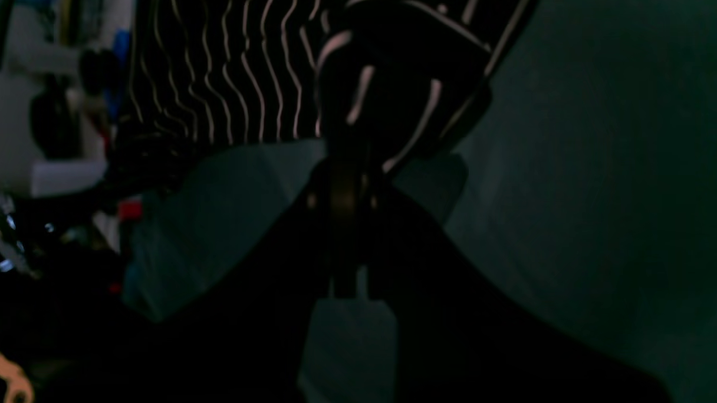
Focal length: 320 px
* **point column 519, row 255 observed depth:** 0.152 m
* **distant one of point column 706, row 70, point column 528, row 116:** Point column 528, row 116
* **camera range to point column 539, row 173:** 0.147 m
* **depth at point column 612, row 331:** 0.130 m
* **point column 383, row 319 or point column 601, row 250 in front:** Point column 601, row 250
